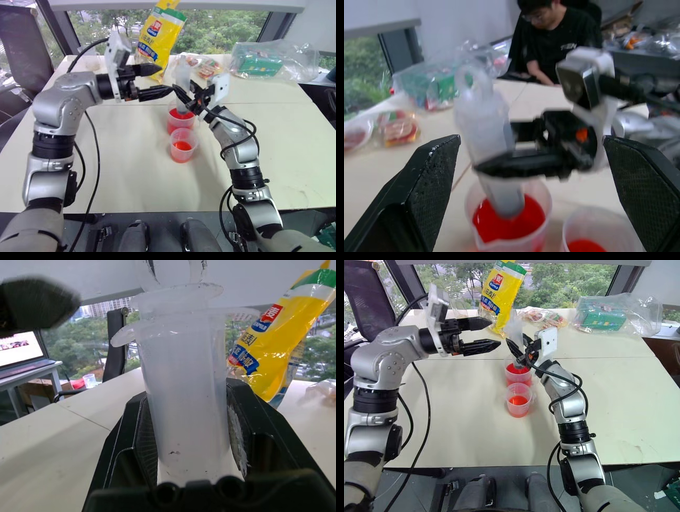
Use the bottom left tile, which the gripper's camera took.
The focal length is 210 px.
which is nearer, the syringe barrel near [184, 402] or the surface at [35, 279] Answer: The syringe barrel near [184, 402]
Are the camera and the surface at [151, 356] more than 1 inch apart? Reply YES or NO. Answer: YES
whats closer to the camera the surface at [87, 413] or the surface at [152, 418] Answer: The surface at [152, 418]
What's the depth to the surface at [160, 422]? Report lengths in inches. Answer: 3.2 inches
Does the gap between the lens and the surface at [291, 289] exceed 5.4 inches? Reply YES or NO. Answer: YES
What's the distance between the syringe barrel near [184, 402] and the surface at [35, 279]? Report lengths in inches. Answer: 4.1 inches
Camera-to-surface at [115, 445] range? Report lengths in inches. Answer: 2.5 inches
